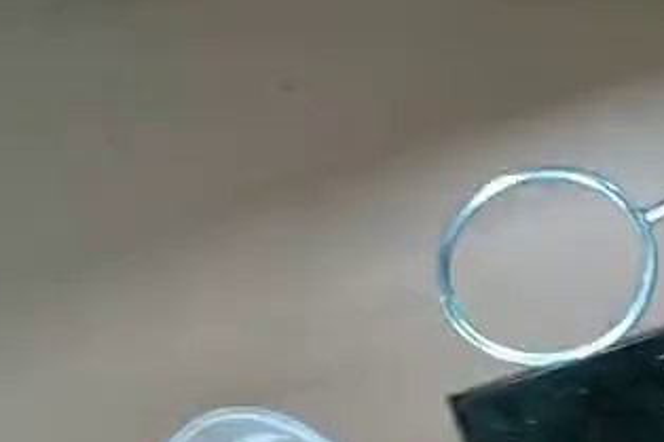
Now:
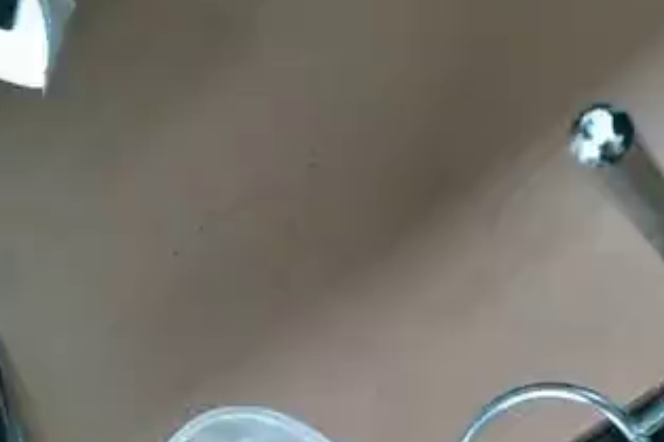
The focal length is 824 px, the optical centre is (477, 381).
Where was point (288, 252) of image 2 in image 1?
[234, 151]
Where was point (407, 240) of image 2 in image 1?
[358, 172]
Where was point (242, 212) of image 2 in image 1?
[197, 103]
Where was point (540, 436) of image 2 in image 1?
[437, 378]
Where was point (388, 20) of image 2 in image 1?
out of view
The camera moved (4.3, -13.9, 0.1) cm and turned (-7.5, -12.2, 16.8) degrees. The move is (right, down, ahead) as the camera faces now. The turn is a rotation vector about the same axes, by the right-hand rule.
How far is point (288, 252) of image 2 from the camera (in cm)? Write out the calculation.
Match in image 1: (234, 151)
Lens distortion: small
With the camera's turn undone = (234, 151) rotated by (7.5, 12.2, -16.8) degrees = (338, 101)
Shift in y = 101 - 252 = -151 px
Pixels from centre = 101 - 381 = -280 px
Depth = (focal length * move down - pixels from centre * move ahead) / shift = (824 * (-13.9) - (-280) * 0.1) / (-151) = (-11453.6 - (-28)) / (-151) = -11425.6 / (-151) = 75.7 cm
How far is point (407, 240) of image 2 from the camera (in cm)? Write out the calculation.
Match in image 1: (358, 172)
Lens distortion: small
With the camera's turn undone = (358, 172) rotated by (7.5, 12.2, -16.8) degrees = (458, 78)
Shift in y = 78 - 240 = -162 px
Pixels from centre = 78 - 381 = -303 px
Depth = (focal length * move down - pixels from centre * move ahead) / shift = (824 * (-13.9) - (-303) * 0.1) / (-162) = (-11453.6 - (-30.3)) / (-162) = -11423.3 / (-162) = 70.5 cm
